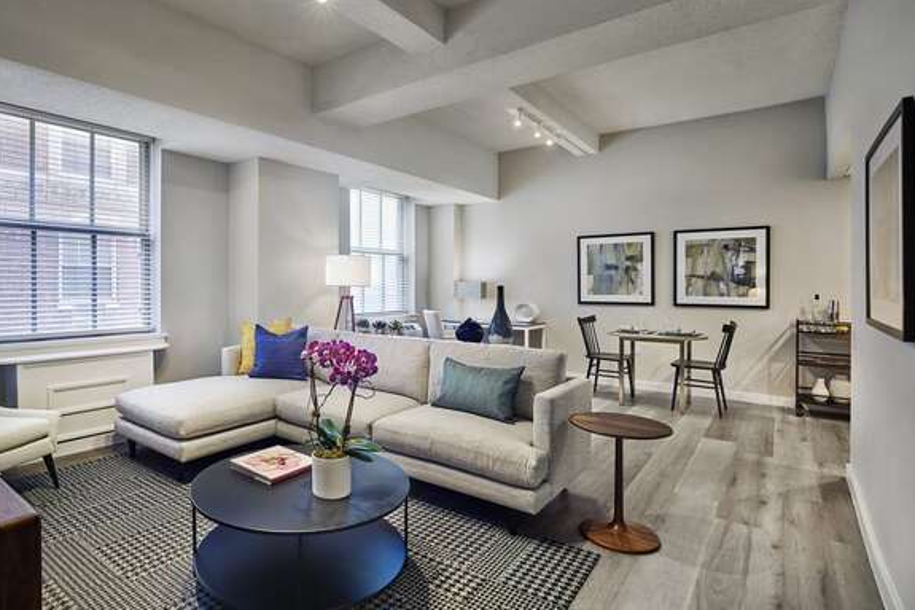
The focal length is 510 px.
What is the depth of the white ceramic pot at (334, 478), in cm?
205.3
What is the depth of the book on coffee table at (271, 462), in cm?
233.4
